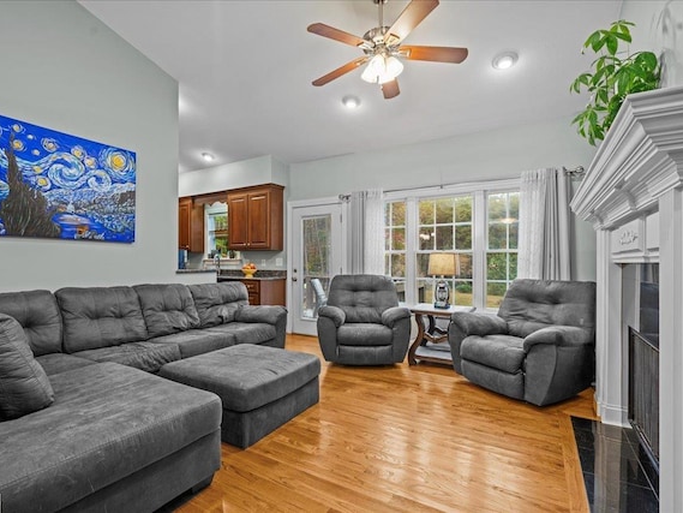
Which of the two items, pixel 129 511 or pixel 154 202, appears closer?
pixel 129 511

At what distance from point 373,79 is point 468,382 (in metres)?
2.76

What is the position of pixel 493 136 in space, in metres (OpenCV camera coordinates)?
(1.76, -1.40, 4.20)

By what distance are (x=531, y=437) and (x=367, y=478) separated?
1.18m

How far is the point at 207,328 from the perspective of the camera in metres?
3.53

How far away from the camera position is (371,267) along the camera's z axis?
189 inches

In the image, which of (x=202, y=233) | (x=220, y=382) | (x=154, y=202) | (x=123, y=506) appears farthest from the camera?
(x=202, y=233)

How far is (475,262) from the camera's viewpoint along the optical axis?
14.1 ft

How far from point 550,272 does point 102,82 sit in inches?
188

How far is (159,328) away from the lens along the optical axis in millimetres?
3138

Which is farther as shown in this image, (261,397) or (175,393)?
(261,397)

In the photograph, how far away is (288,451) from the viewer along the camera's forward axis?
6.81 feet

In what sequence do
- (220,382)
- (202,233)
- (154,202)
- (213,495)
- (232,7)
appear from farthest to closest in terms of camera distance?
(202,233)
(154,202)
(232,7)
(220,382)
(213,495)

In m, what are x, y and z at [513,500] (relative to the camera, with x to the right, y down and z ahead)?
(0.81, 1.16, 1.72)

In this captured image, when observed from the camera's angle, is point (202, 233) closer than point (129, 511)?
No

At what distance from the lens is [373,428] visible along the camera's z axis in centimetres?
240

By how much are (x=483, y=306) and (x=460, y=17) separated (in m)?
2.95

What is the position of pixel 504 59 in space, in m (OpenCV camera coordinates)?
(1.45, -1.75, 3.22)

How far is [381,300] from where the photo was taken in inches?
167

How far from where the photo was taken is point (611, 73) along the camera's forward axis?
1.90 m

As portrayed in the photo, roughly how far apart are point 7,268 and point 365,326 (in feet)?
10.4

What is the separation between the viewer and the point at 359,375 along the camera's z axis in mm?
3536

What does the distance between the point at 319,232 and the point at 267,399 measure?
343cm
